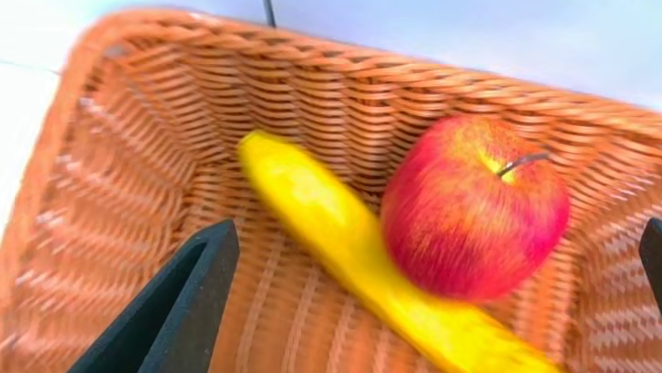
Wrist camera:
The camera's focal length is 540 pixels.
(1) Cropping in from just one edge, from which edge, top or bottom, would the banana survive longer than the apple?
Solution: Top
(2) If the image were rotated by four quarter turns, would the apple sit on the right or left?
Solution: Right
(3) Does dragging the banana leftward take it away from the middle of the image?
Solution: No
